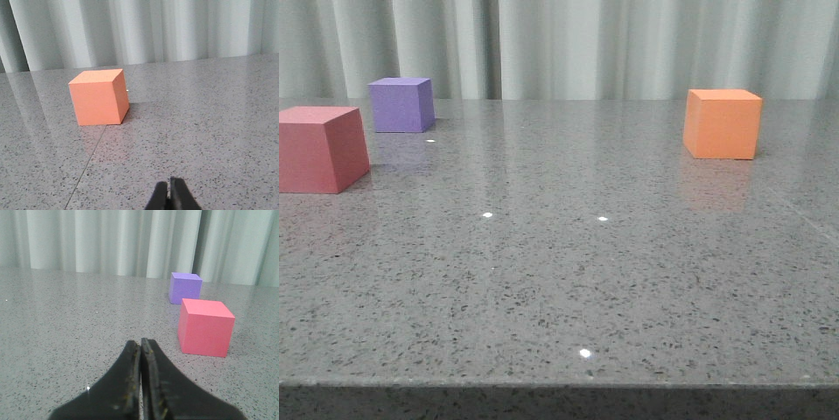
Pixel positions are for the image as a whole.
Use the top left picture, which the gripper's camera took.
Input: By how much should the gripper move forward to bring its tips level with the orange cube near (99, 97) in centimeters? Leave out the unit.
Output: 25.5
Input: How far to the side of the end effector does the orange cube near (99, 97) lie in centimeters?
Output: left: 9.4
